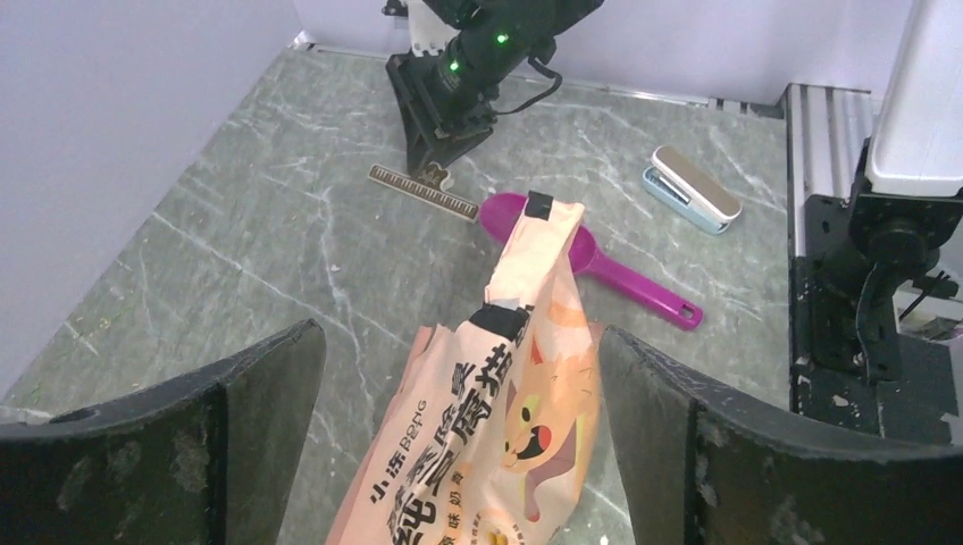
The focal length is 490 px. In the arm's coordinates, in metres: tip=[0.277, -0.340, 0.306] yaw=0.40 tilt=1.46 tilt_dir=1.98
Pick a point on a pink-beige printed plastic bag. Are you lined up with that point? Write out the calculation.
Pink-beige printed plastic bag: pixel (469, 477)
Where the gripper would land if it went straight down: (492, 463)
Error right in the picture: about -0.013 m
Error up in the picture: about -0.010 m
Picture right, in the arm's axes = (cos(yaw), sin(yaw)) = (cos(0.40), sin(0.40)) = (0.921, 0.389)
Picture up, in the arm's axes = (-sin(yaw), cos(yaw)) = (-0.389, 0.921)
Move = error right * picture right + error up * picture up = -0.013 * (0.921, 0.389) + (-0.010) * (-0.389, 0.921) = (-0.008, -0.014) m
New position = tip + move = (0.277, -0.340) + (-0.008, -0.014) = (0.269, -0.354) m
Distance to move = sqrt((-0.008)^2 + (-0.014)^2) = 0.016 m
Lined up (within 0.02 m)? 0.016 < 0.02, so yes
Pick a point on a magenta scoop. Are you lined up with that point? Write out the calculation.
Magenta scoop: pixel (500, 212)
Where the gripper would land if it went straight down: (492, 463)
Error right in the picture: about 0.005 m
Error up in the picture: about 0.250 m
Picture right, in the arm's axes = (cos(yaw), sin(yaw)) = (cos(0.40), sin(0.40)) = (0.921, 0.389)
Picture up, in the arm's axes = (-sin(yaw), cos(yaw)) = (-0.389, 0.921)
Move = error right * picture right + error up * picture up = 0.005 * (0.921, 0.389) + 0.250 * (-0.389, 0.921) = (-0.093, 0.232) m
New position = tip + move = (0.277, -0.340) + (-0.093, 0.232) = (0.184, -0.108) m
Distance to move = sqrt((-0.093)^2 + 0.232^2) = 0.250 m
Lined up (within 0.02 m)? 0.250 >= 0.02, so no
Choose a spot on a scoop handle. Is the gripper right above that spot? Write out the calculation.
Scoop handle: pixel (677, 311)
Where the gripper would land if it went straight down: (492, 463)
Error right in the picture: about 0.163 m
Error up in the picture: about 0.150 m
Picture right, in the arm's axes = (cos(yaw), sin(yaw)) = (cos(0.40), sin(0.40)) = (0.921, 0.389)
Picture up, in the arm's axes = (-sin(yaw), cos(yaw)) = (-0.389, 0.921)
Move = error right * picture right + error up * picture up = 0.163 * (0.921, 0.389) + 0.150 * (-0.389, 0.921) = (0.092, 0.202) m
New position = tip + move = (0.277, -0.340) + (0.092, 0.202) = (0.369, -0.138) m
Distance to move = sqrt(0.092^2 + 0.202^2) = 0.222 m
Lined up (within 0.02 m)? 0.222 >= 0.02, so no
